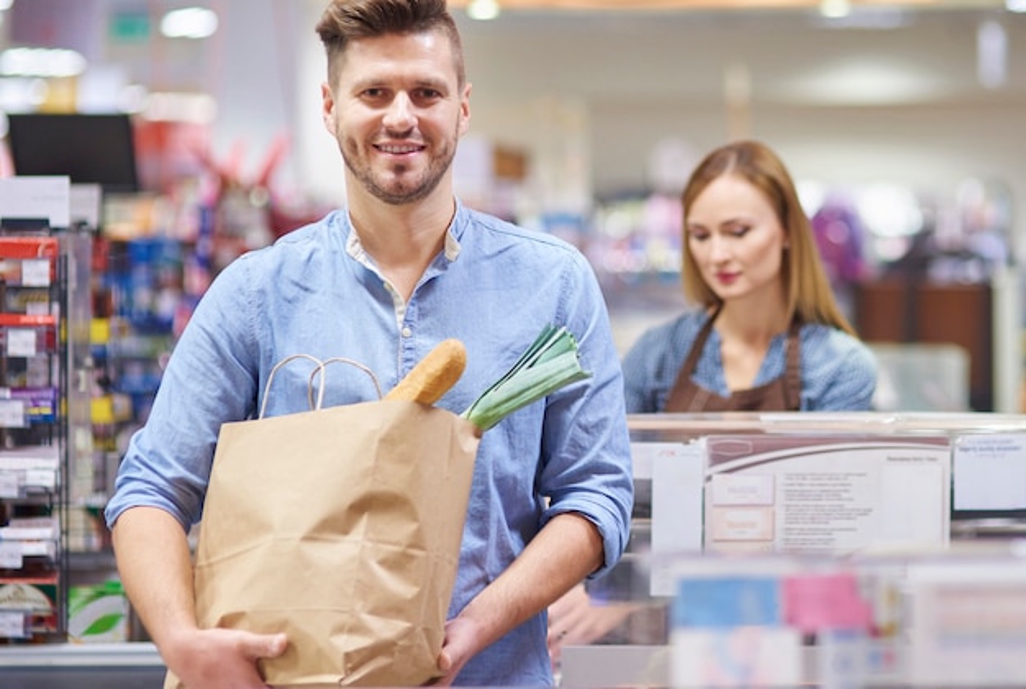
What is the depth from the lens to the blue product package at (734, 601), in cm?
122.4
